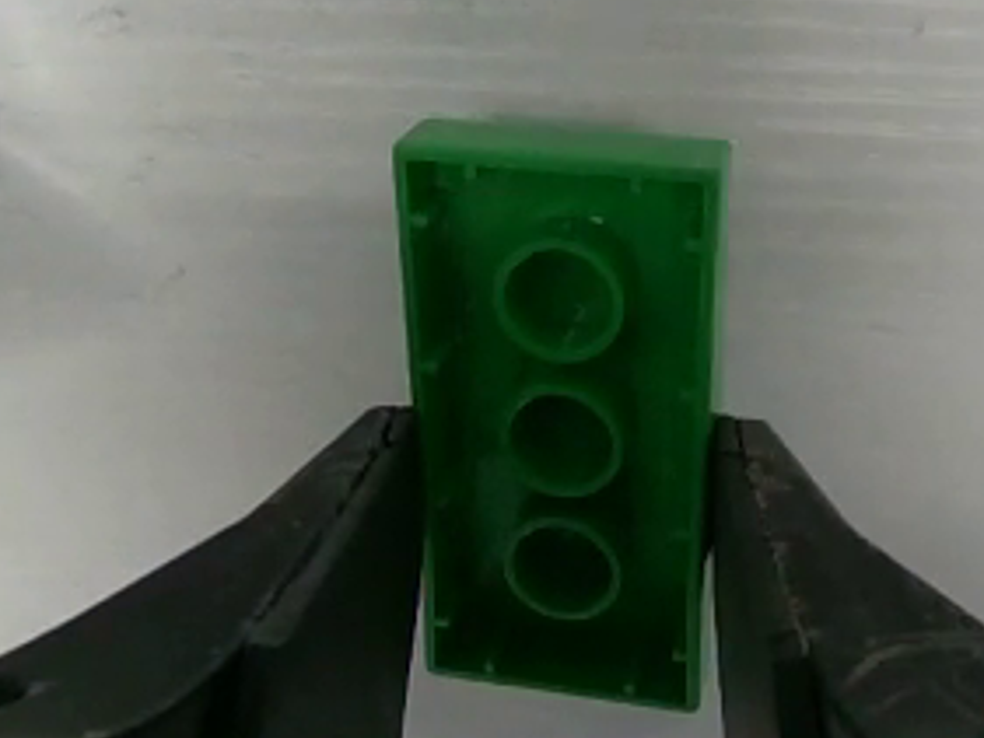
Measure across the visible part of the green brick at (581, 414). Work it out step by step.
Real size ~ 3.0 cm
Edges: (419, 407), (710, 421)
Apparent size = sqrt((710 - 419)**2 + (421 - 407)**2) = 291 px
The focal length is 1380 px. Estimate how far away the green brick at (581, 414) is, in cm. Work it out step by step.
Distance = focal length * real size / apparent size = 1380 * 3.0 / 291 = 14.2 cm
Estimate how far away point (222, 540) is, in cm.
10.5
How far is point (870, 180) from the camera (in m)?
0.166
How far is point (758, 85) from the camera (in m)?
0.161
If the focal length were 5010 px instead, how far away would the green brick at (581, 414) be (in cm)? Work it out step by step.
Distance = focal length * real size / apparent size = 5010 * 3.0 / 291 = 51.6 cm
